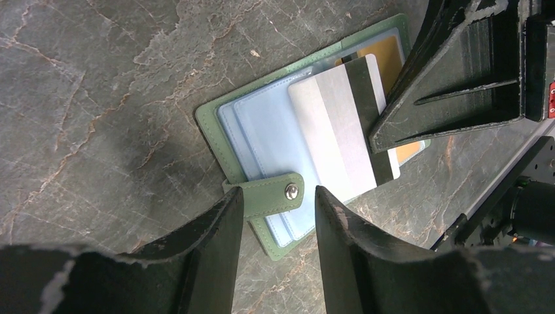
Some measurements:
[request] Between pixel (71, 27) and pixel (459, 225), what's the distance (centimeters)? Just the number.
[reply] 33.6
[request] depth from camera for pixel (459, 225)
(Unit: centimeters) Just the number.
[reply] 28.1
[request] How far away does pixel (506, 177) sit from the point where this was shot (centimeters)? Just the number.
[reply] 31.3
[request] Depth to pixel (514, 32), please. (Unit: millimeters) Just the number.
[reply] 136
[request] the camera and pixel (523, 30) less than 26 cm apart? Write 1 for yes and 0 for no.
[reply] 1
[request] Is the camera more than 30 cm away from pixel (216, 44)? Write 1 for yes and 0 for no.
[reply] 0
